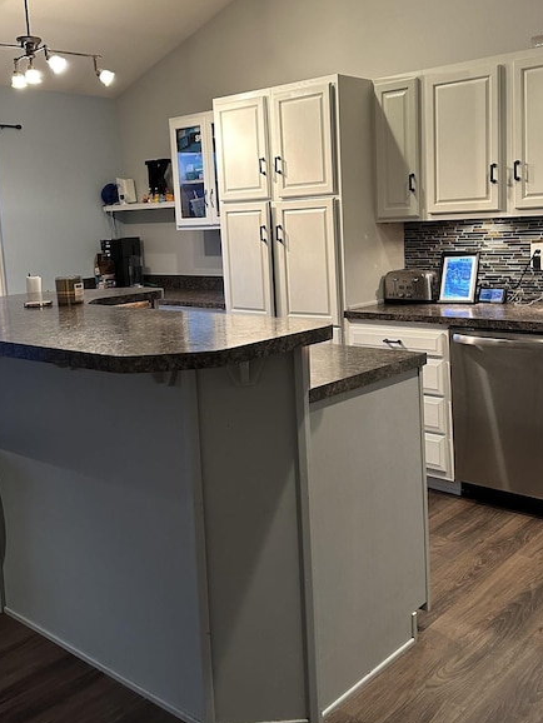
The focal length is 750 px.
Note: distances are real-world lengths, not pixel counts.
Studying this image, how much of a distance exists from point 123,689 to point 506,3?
11.1 ft

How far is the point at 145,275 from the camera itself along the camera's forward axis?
573 centimetres

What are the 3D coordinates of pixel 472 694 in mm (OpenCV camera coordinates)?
(563, 931, 2180)

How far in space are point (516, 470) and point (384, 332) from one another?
0.89 metres

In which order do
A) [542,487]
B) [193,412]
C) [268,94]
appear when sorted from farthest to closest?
[268,94], [542,487], [193,412]

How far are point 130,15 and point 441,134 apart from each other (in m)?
2.21

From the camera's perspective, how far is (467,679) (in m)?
2.25

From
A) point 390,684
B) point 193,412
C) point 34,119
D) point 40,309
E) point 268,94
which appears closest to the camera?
point 193,412

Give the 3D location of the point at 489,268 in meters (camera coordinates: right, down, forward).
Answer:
(1.14, -0.49, 3.87)

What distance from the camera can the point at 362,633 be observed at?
2.23 metres

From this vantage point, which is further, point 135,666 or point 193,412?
point 135,666

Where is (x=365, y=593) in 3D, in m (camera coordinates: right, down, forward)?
(0.27, 0.67, 2.23)

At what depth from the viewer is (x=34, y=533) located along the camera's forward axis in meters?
2.57

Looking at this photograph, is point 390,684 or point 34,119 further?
point 34,119

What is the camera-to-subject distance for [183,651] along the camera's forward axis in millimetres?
2087

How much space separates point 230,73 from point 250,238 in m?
1.35

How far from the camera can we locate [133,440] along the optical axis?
210 cm

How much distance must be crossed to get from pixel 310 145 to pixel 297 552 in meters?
2.41

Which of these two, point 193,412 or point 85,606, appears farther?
point 85,606

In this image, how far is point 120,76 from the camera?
528cm

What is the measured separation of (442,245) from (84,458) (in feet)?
8.05

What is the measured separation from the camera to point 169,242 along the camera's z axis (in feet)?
18.1

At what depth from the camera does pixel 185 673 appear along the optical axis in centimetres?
210
